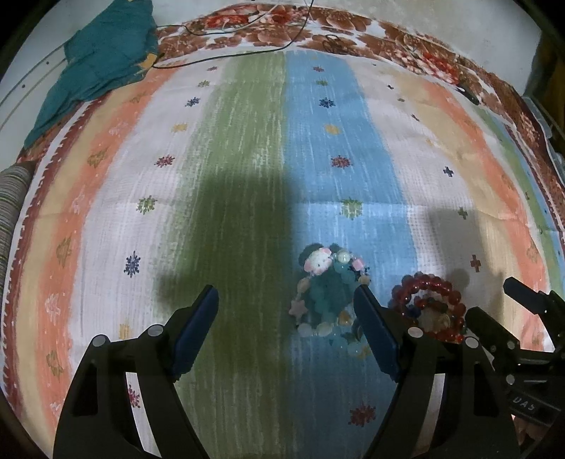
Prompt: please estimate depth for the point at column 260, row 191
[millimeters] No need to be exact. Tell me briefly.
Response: Somewhere near 193 mm.

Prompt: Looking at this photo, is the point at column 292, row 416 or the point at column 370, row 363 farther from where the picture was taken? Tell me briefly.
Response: The point at column 370, row 363 is the farther one.

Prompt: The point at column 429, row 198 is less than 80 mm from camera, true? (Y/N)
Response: N

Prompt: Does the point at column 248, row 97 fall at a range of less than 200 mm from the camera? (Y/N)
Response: N

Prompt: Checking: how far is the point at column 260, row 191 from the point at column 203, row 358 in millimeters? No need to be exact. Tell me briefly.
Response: I'd say 147 mm.

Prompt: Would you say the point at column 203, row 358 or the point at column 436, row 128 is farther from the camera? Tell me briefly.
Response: I think the point at column 436, row 128.

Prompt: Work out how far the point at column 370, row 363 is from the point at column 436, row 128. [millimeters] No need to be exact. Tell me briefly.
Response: Best guess: 348 mm.

